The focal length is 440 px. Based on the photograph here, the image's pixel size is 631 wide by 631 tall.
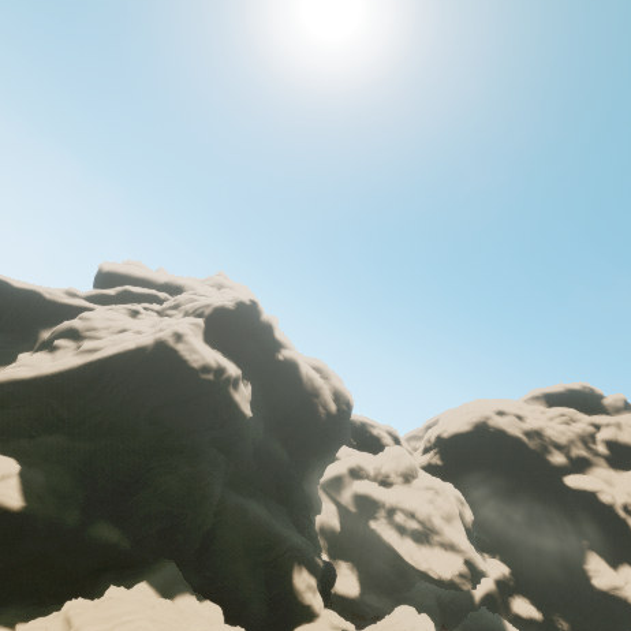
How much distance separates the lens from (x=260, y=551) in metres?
47.9

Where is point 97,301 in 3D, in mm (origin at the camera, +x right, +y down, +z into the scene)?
(-28124, -1826, 60741)

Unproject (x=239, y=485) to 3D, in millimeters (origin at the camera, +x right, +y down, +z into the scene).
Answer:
(-8860, 20747, 54797)

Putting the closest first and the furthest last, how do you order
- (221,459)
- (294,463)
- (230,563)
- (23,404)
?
(23,404) < (230,563) < (221,459) < (294,463)

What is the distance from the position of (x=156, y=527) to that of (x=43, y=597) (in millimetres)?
8726

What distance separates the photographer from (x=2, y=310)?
55.8 metres

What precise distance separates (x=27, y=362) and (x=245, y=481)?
2701 cm

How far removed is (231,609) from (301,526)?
19.5 meters

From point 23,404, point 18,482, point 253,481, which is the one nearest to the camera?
point 18,482

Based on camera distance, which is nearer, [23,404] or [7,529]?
[7,529]

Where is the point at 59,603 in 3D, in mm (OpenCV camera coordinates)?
(-17467, 19954, 32720)

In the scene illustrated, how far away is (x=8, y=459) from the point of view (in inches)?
1405

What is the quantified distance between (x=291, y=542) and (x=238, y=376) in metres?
19.7

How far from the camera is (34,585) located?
108 feet

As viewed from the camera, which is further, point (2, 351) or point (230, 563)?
point (2, 351)

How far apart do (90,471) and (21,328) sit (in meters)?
22.3

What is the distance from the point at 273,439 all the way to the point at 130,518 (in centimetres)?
2302

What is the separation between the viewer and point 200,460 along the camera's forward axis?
46.7 m

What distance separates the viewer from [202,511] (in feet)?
143

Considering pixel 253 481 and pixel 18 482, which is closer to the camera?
pixel 18 482

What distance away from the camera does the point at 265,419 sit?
203 ft

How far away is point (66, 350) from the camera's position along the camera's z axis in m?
48.0

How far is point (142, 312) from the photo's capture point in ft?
199
